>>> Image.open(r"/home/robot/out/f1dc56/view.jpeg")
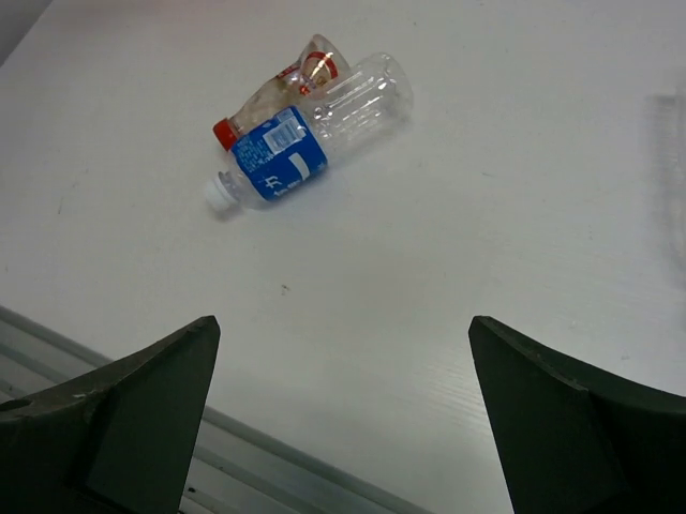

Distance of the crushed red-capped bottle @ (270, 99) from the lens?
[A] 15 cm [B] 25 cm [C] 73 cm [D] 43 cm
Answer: D
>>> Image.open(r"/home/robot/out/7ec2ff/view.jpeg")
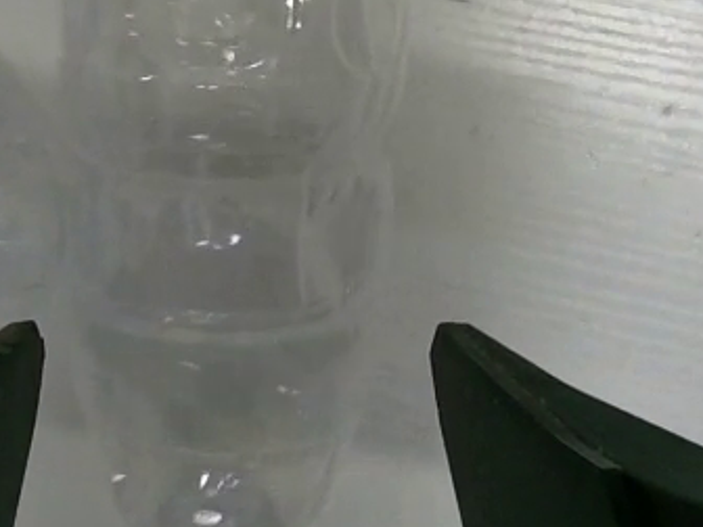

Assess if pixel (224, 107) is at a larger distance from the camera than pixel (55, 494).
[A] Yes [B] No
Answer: B
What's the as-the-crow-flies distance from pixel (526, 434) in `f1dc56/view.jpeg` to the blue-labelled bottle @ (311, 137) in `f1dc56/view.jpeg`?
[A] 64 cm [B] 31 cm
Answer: B
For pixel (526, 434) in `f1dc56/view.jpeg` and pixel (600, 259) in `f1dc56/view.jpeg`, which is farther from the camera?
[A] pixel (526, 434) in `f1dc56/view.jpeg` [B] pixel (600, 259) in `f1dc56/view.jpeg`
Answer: B
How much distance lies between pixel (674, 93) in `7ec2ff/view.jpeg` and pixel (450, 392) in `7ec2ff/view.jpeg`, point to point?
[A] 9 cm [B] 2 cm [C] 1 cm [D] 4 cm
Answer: A
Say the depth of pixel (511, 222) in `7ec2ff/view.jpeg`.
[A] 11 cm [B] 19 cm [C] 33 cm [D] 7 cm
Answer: B
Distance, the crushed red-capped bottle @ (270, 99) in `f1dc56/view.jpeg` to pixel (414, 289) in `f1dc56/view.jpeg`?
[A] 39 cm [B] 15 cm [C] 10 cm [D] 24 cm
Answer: D
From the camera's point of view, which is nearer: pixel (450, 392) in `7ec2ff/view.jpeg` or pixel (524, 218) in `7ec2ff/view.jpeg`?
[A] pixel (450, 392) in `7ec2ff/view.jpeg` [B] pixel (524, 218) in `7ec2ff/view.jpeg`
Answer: A
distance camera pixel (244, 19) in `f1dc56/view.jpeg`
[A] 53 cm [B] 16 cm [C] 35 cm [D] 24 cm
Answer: A
